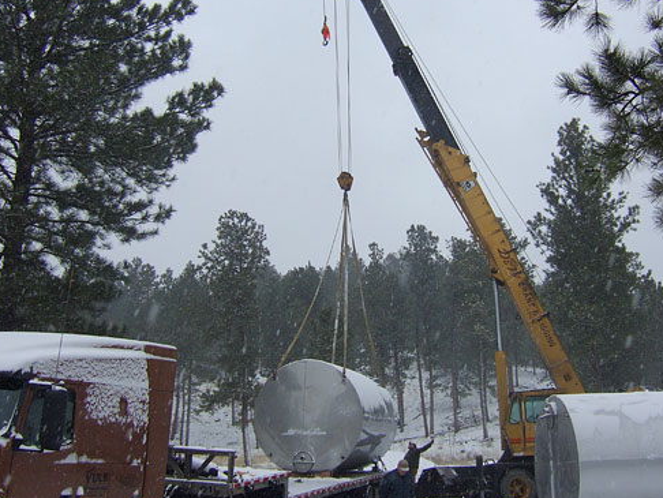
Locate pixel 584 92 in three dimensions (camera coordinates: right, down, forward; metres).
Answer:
(2.51, -1.56, 7.46)

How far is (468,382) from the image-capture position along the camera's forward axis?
6593cm

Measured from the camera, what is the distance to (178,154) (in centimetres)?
1961

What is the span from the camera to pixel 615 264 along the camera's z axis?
33900 mm

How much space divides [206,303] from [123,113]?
23.9 meters

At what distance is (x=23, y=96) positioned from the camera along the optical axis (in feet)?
55.4

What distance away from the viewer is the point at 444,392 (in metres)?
75.5

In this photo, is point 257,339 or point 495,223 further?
point 257,339

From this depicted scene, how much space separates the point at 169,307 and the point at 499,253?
4450 centimetres

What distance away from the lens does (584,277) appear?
110 feet

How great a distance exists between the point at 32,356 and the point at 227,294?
32.3 m

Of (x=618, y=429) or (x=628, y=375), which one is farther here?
(x=628, y=375)

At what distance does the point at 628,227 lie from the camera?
34.5 meters

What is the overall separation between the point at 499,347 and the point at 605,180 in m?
10.1

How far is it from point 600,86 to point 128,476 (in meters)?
7.29

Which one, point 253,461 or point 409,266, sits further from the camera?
point 409,266

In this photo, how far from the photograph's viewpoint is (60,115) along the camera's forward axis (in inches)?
684

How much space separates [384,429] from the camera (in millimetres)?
17041

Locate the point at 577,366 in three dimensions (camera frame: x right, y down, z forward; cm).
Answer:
(1208, 576, 3672)

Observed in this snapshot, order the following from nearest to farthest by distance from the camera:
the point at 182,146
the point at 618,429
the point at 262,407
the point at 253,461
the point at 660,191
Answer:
the point at 660,191 < the point at 618,429 < the point at 262,407 < the point at 182,146 < the point at 253,461

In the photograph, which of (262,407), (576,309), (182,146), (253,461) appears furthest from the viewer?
(253,461)

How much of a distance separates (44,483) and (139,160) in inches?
445

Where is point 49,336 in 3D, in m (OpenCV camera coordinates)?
(-3.53, 1.10, 9.81)
